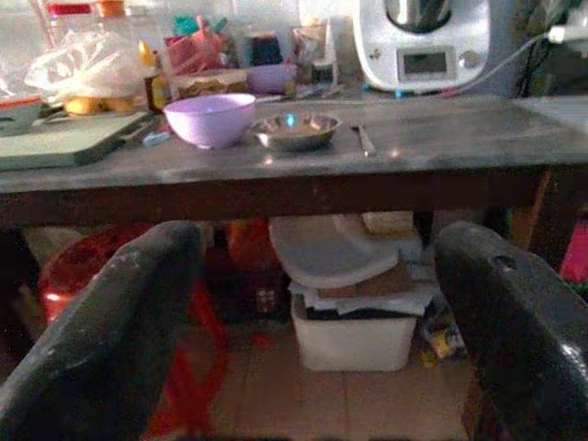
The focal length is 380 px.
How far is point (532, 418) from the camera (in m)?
0.064
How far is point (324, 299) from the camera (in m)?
0.905
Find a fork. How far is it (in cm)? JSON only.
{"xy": [362, 137], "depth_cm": 56.5}
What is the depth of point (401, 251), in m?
1.020
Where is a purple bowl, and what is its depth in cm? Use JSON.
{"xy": [209, 119], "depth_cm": 52.2}
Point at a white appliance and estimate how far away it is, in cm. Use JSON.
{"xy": [423, 41], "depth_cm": 81.4}
